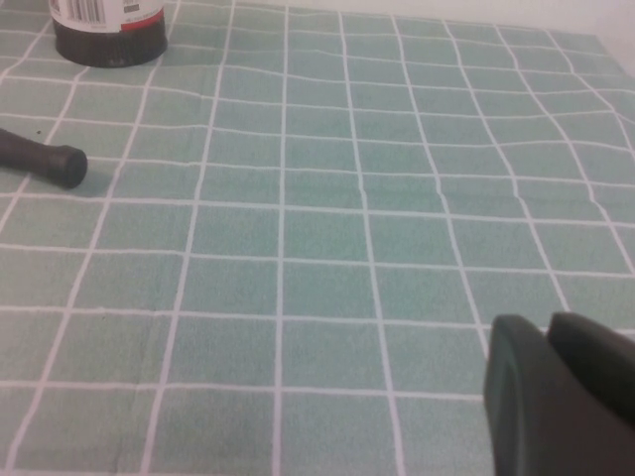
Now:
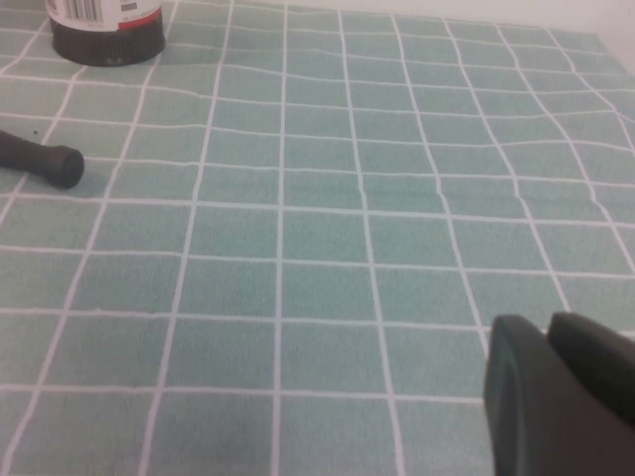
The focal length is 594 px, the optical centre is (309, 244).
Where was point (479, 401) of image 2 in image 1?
[479, 398]
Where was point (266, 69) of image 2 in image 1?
[267, 70]
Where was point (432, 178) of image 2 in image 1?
[431, 178]
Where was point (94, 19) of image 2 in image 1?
[97, 20]
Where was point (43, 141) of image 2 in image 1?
[46, 141]
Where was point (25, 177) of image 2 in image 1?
[28, 176]
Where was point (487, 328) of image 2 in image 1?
[486, 326]
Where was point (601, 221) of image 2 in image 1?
[600, 221]
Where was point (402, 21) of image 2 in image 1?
[402, 22]
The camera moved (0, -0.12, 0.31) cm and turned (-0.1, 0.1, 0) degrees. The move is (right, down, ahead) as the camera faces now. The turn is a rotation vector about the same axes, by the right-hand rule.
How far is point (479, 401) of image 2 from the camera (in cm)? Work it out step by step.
Same point in image 1: (479, 398)
Lens distortion: small
Corrected for the turn = (479, 398) rotated by (0.1, -0.1, 0) degrees = (478, 397)
Shift in y = 397 - 401 = -4 px, too small to triangulate
Depth: about 26.8 cm
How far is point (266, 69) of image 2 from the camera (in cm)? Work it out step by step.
Same point in image 1: (267, 70)
Lens distortion: small
Corrected for the turn = (267, 70) rotated by (0.1, -0.1, 0) degrees = (266, 69)
Shift in x = 266 - 266 = 0 px, too small to triangulate
Depth: about 50.7 cm
